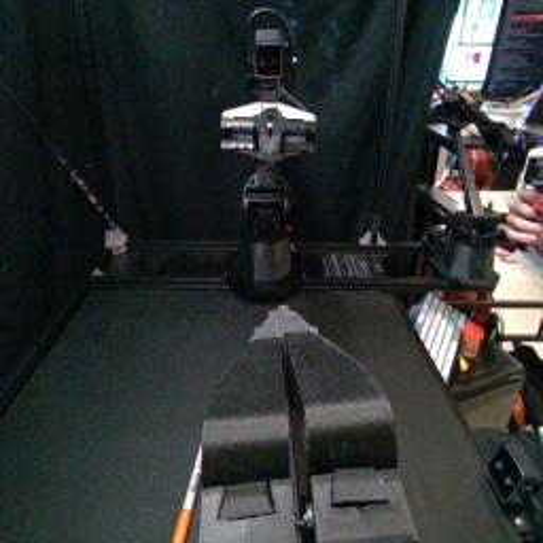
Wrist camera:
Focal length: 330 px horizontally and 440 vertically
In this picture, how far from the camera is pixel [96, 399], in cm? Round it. About 60 centimeters from the camera.
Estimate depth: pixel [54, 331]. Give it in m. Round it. Estimated at 0.74 meters.
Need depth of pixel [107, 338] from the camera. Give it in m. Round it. Approximately 0.73 meters.
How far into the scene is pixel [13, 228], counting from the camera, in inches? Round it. Around 26 inches.
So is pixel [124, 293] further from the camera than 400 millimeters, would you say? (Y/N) Y.
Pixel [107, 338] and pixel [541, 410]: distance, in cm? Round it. My estimate is 109 centimeters.
